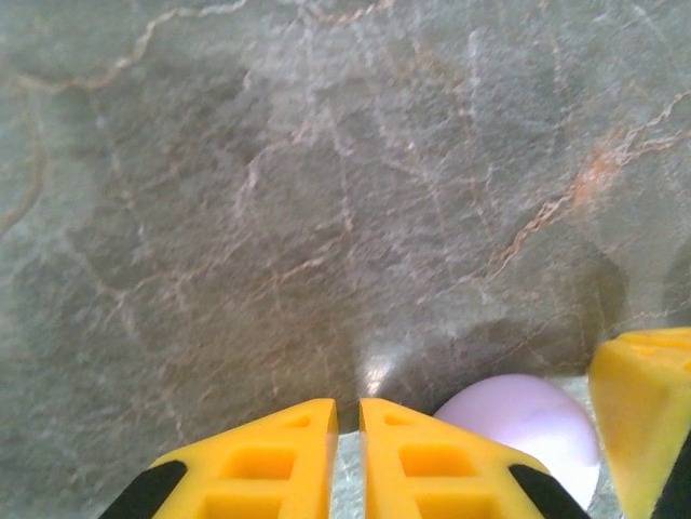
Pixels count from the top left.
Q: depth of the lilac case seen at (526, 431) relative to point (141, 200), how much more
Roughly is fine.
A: About 2 centimeters
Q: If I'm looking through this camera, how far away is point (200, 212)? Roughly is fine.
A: About 7 centimeters
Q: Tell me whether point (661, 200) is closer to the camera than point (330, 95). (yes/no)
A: No
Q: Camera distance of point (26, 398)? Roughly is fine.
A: About 7 centimeters
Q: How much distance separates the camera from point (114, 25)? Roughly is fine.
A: About 6 centimeters
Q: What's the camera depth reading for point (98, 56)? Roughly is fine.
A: About 6 centimeters
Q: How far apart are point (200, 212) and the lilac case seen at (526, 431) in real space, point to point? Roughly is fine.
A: About 8 centimeters
